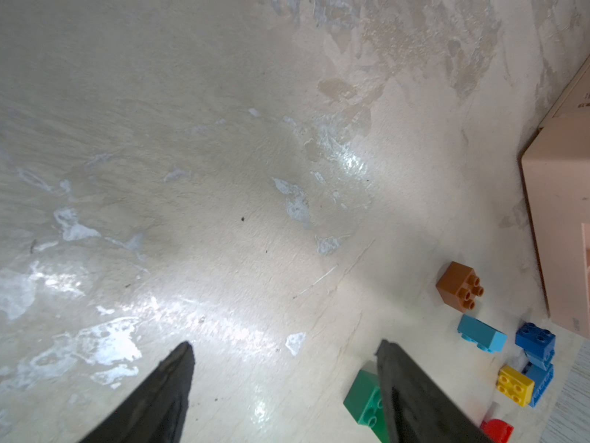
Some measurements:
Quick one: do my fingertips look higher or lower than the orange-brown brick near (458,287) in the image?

Lower

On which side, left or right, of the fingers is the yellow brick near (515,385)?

Right

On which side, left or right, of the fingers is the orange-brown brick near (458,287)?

Right

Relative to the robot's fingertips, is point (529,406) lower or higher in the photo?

Lower

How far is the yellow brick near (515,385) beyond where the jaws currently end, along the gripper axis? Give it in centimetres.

13.7 centimetres

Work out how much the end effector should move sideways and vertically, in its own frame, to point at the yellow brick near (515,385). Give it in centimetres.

Right 30.0 centimetres and down 25.2 centimetres

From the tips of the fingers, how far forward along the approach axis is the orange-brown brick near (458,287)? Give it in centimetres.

11.2 centimetres

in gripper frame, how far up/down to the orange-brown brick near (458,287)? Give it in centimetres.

Down 6.9 centimetres

